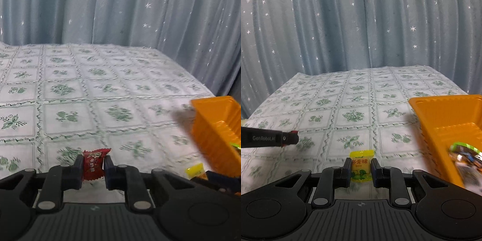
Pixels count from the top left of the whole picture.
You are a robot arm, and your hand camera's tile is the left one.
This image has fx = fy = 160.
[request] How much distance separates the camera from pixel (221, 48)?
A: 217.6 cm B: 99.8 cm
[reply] B
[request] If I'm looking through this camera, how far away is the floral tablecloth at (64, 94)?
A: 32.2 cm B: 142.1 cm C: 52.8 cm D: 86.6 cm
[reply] A
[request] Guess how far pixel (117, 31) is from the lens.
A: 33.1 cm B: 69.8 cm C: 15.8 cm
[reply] B
